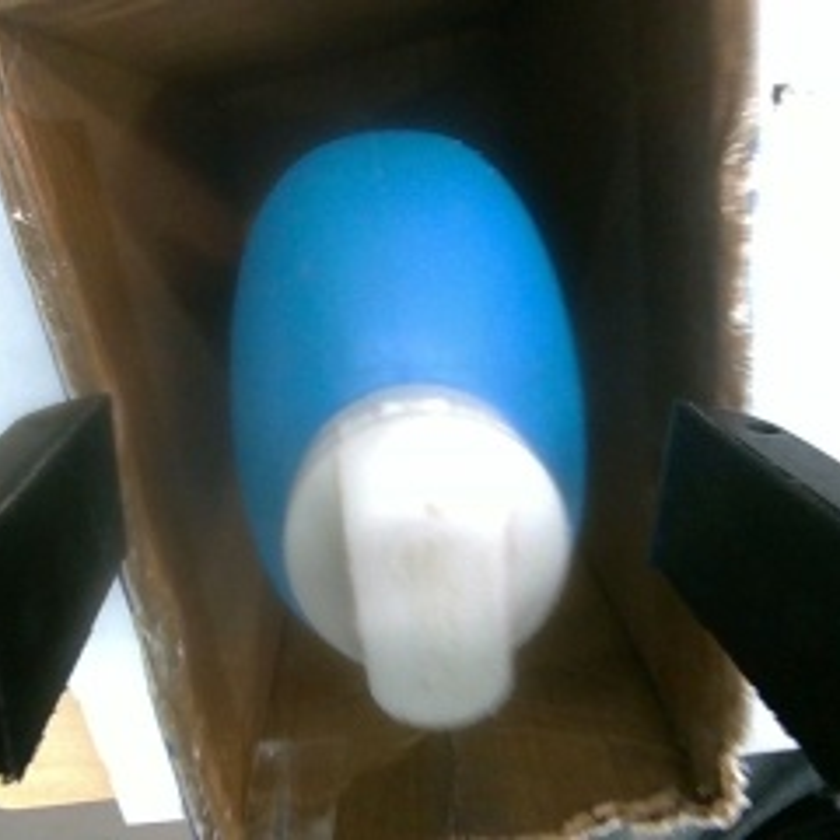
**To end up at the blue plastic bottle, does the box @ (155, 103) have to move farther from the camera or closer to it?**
closer

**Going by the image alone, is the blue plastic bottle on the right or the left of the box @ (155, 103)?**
right

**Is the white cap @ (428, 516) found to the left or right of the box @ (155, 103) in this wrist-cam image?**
right

